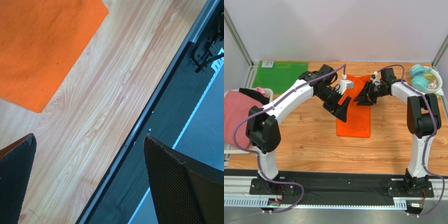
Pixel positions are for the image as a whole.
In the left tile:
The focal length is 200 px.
What distance separates the black rail at <149, 121> from the camera? Use m. Use a full sentence.
The camera sees the black rail at <149, 121> at a depth of 0.407 metres.
For alignment with the black rail at <149, 121>, what lateral step should the arm take? Use m. Use a full sentence.
The side-to-side move that centers the gripper on the black rail at <149, 121> is 0.120 metres to the right.
